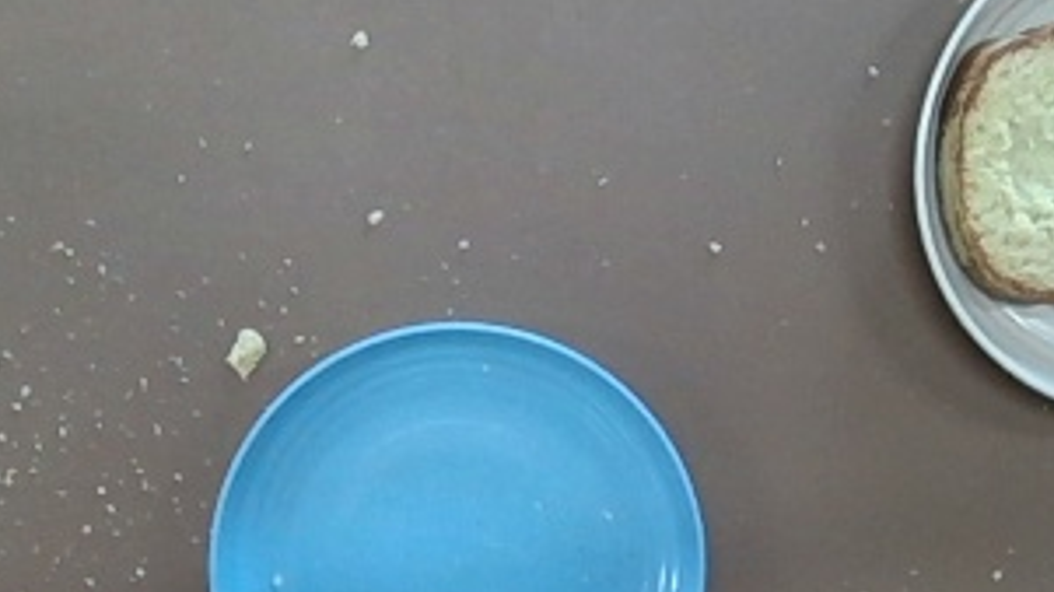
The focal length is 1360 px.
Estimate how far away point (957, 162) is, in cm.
51.8
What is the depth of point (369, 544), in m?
0.559
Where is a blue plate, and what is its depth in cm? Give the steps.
Position in the image: (460, 562)
Opposite edges: (208, 565), (705, 565)
Span in pixels = 705 − 208 = 497 px
Actual span ≈ 19.9 cm
Depth = focal length × actual span / span in pixels = 1360 × 19.9 / 497 = 54.5 cm
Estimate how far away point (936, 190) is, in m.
0.528
